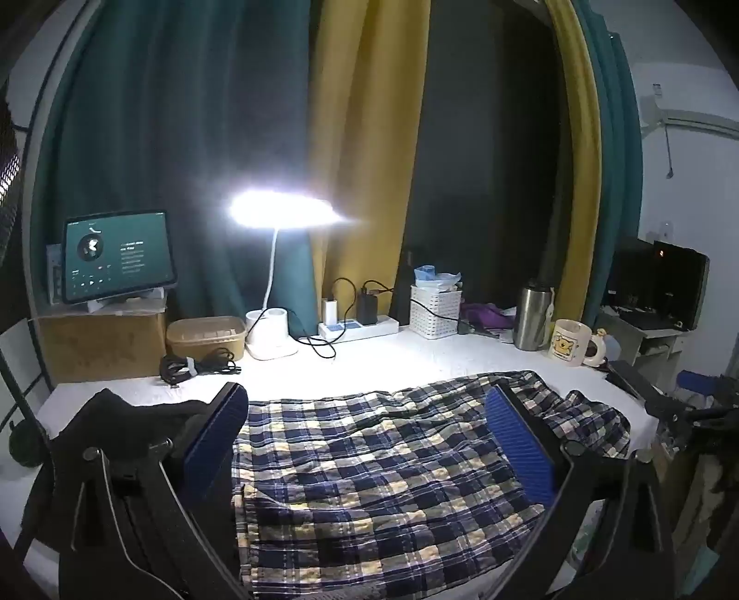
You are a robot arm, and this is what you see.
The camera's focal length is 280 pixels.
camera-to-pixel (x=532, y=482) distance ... 0.062 metres.
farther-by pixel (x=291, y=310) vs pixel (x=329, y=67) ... 0.210 metres.
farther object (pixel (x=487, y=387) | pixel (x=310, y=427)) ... Pixel (x=487, y=387).
